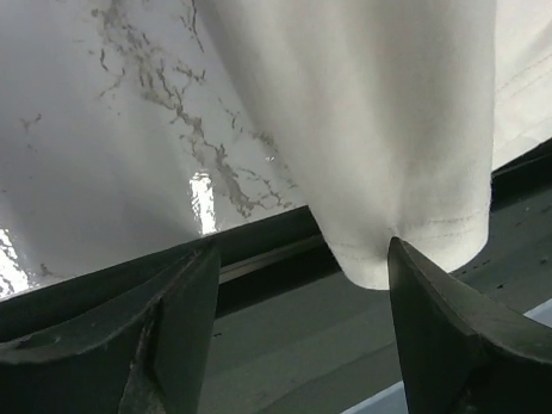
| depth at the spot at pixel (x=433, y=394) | 0.095 m |
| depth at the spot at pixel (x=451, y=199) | 0.137 m |
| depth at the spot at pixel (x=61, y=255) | 0.119 m |
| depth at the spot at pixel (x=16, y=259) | 0.115 m |
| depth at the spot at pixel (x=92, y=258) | 0.124 m |
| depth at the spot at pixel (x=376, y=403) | 0.271 m |
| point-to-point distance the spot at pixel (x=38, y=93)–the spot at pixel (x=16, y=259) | 0.043 m |
